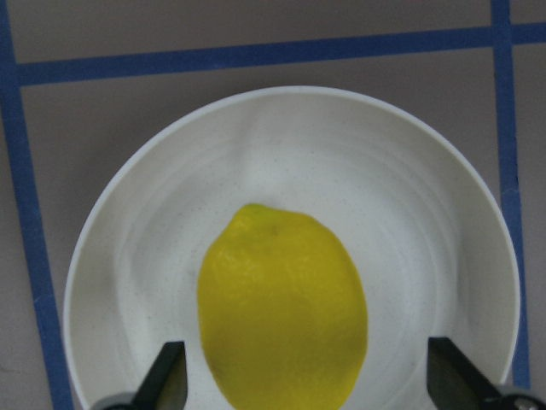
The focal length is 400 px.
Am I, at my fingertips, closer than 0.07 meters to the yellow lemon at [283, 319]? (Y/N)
Y.

